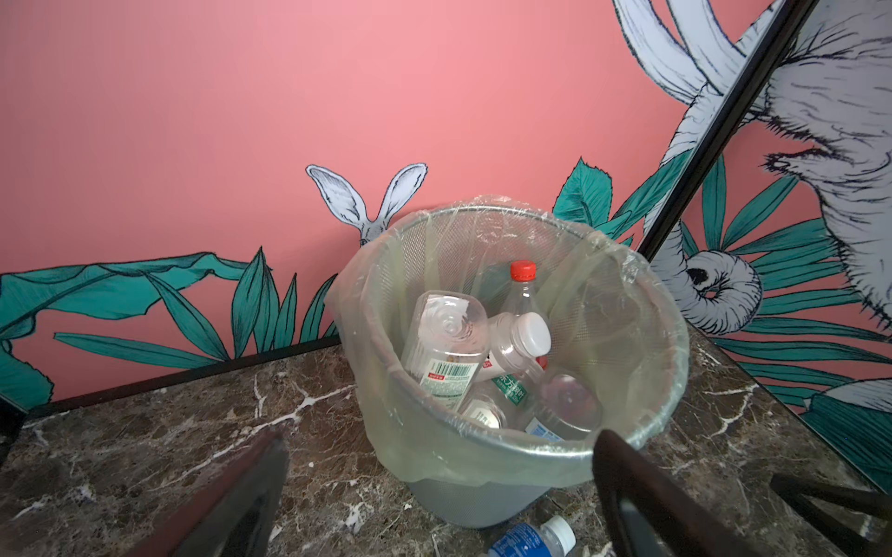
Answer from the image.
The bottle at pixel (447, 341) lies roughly 8.0 inches from the fingertips.
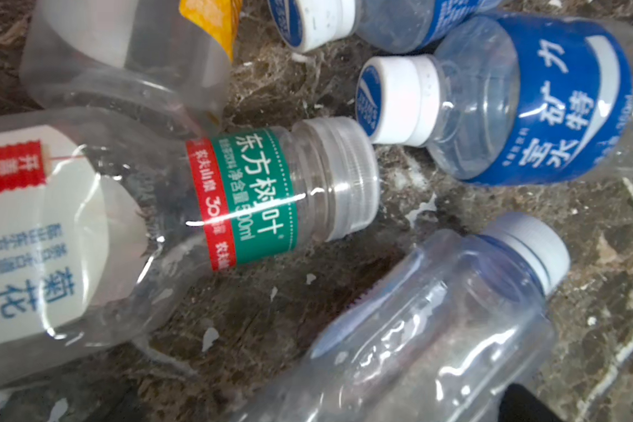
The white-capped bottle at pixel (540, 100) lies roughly 4.4 inches from the fingertips.
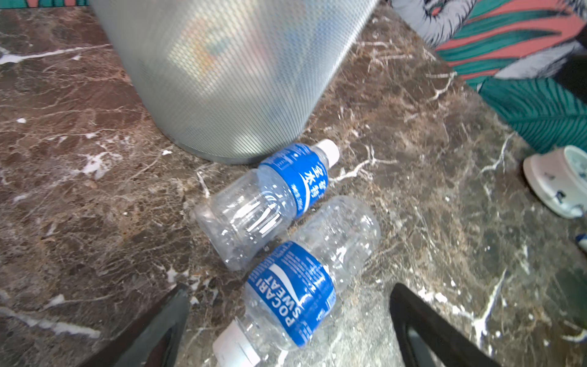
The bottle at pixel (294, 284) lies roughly 2.3 inches from the fingertips.
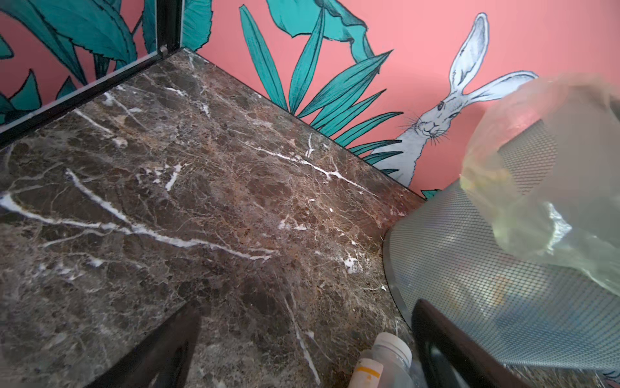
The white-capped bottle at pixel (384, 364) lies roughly 7.3 inches from the fingertips.
